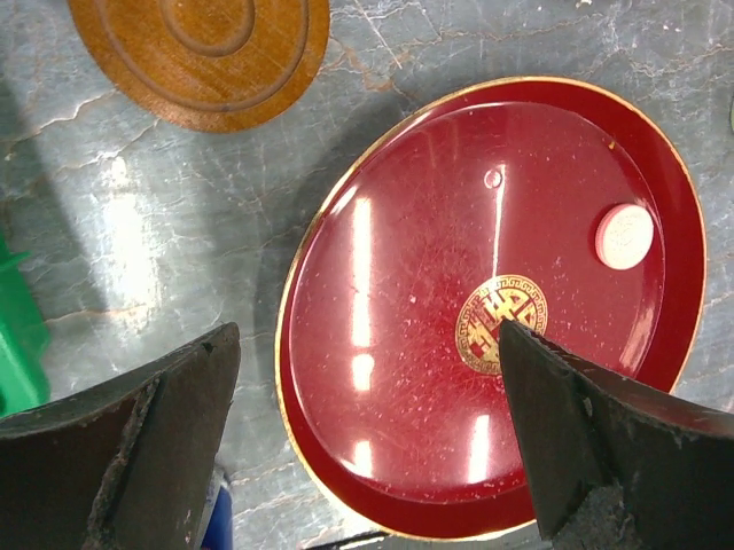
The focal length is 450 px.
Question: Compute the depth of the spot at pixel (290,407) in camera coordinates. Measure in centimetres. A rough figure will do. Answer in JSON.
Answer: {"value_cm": 25}

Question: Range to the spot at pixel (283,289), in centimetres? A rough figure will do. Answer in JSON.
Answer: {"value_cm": 23}

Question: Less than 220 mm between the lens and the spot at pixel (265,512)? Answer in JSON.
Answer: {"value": false}

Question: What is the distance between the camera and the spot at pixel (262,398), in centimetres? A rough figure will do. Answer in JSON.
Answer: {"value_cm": 26}

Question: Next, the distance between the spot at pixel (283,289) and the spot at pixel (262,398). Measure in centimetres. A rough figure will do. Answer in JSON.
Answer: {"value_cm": 8}

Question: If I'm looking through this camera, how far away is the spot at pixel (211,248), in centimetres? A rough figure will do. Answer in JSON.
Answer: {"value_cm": 23}

